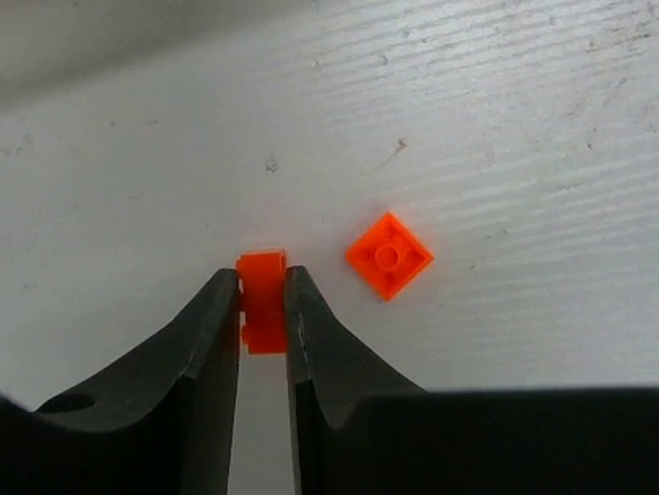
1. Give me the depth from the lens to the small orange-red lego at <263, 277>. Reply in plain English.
Around 14.9 cm.
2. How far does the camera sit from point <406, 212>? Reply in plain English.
Depth: 15.6 cm.
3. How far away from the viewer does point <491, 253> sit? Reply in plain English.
15.6 cm.
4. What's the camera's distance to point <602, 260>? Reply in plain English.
The camera is 15.4 cm from point <602, 260>.
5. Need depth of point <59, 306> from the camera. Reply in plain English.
16.8 cm or so.
